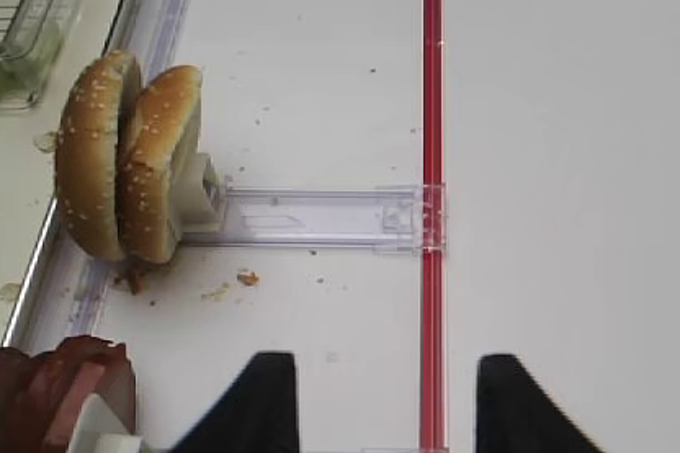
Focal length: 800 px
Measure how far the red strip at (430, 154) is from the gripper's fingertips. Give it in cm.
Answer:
30
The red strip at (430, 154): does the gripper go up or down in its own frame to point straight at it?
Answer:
down
